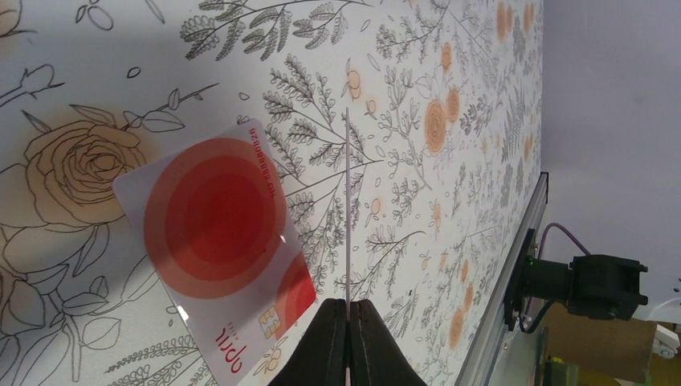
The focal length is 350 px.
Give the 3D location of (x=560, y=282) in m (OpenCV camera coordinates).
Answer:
(0.330, 0.136, 0.519)

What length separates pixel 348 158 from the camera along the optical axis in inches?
6.81

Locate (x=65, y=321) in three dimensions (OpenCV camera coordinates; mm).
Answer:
(-68, 32, 84)

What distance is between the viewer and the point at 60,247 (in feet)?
0.270

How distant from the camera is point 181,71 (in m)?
0.103

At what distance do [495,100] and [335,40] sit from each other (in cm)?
29.2

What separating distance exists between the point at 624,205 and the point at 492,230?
1.680 ft

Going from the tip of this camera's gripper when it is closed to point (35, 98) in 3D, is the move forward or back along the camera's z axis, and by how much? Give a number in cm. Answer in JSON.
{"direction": "back", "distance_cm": 1.8}

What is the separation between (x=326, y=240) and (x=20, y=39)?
12.3cm

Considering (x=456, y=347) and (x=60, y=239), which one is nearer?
(x=60, y=239)

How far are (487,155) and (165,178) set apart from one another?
0.350 meters

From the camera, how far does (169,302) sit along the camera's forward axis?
10.5cm

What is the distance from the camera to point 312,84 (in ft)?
0.487

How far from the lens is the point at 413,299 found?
25.1 cm

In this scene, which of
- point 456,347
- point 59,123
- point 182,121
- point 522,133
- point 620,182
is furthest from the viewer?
point 620,182

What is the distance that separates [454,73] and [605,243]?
0.743 meters

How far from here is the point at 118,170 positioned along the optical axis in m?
0.091

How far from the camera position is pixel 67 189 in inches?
3.25

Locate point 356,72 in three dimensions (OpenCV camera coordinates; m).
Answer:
(0.007, -0.059, 0.173)

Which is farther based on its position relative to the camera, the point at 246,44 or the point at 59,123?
the point at 246,44

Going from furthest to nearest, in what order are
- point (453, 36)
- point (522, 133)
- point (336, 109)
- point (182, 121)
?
point (522, 133)
point (453, 36)
point (336, 109)
point (182, 121)

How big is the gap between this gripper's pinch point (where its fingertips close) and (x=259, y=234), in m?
0.052

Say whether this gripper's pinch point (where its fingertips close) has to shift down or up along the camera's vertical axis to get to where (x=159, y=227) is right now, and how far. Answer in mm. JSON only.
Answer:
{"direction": "up", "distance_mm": 24}

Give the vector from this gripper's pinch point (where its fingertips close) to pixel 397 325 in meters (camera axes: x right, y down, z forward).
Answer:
(0.036, 0.055, 0.138)

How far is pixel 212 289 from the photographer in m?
0.117

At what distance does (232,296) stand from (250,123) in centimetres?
6.2

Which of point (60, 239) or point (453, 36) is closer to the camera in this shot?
point (60, 239)
